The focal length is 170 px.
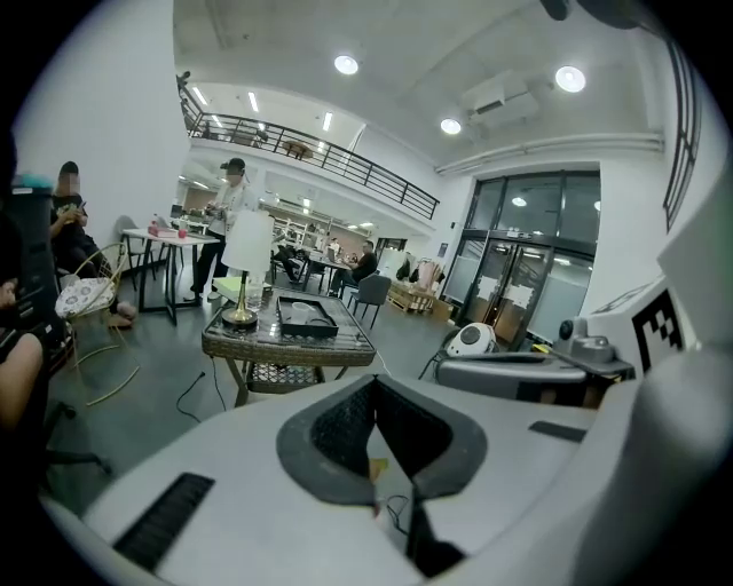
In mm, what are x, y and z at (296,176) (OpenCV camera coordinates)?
(-1798, -2863, 3618)

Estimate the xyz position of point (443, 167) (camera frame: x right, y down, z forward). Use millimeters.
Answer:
(2388, -4003, 4573)

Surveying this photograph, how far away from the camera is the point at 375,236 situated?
5.969 m

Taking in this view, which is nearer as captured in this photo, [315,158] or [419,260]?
[315,158]

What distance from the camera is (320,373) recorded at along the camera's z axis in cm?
84.3

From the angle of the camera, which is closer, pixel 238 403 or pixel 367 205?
pixel 238 403

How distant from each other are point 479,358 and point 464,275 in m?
5.012

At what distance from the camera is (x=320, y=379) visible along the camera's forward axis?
822 millimetres

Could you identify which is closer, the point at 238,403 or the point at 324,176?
the point at 238,403

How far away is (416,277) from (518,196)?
3.630 meters

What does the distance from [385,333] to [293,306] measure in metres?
2.119

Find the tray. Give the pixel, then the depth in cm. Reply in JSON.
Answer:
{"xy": [304, 318], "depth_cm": 62.1}

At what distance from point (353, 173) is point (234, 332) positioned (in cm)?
475.2

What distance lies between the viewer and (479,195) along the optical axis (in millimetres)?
4273

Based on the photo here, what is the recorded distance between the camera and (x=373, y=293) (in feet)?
7.262

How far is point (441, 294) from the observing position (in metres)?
4.935

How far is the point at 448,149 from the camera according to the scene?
3897 millimetres

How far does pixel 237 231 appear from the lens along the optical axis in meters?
0.415
